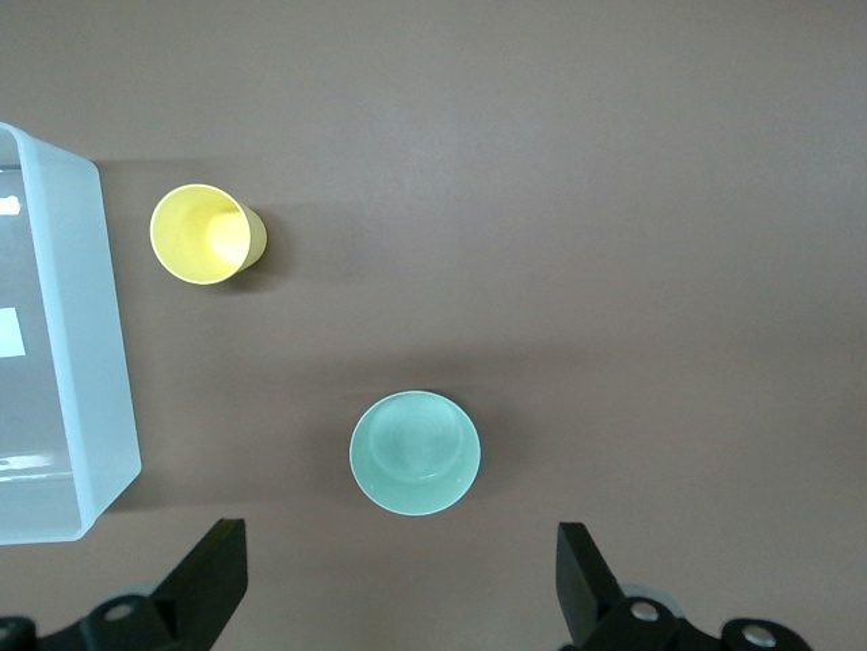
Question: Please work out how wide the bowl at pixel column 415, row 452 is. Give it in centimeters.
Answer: That'd be about 12.1 cm.

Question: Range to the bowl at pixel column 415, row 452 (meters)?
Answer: That's 0.521 m.

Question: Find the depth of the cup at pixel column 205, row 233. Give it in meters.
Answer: Roughly 0.471 m.

